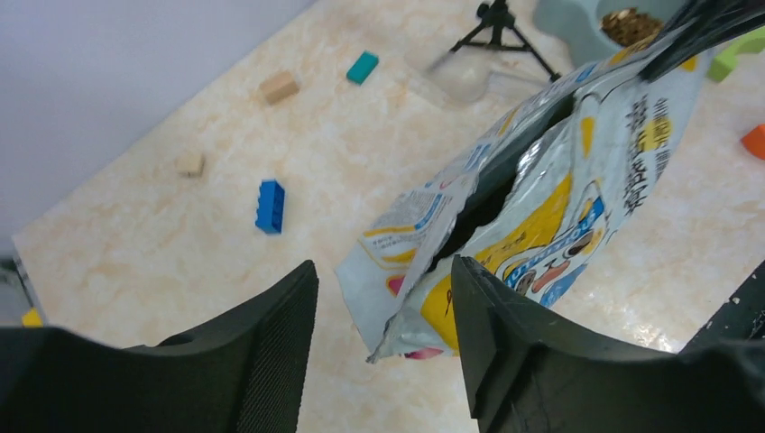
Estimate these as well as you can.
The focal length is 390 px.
forward fingertip travel left to the blue brick at x=269, y=216 (centimetres): 23.2
the blue brick at x=269, y=216 L-R distance from jaws (centimetres): left: 14.9
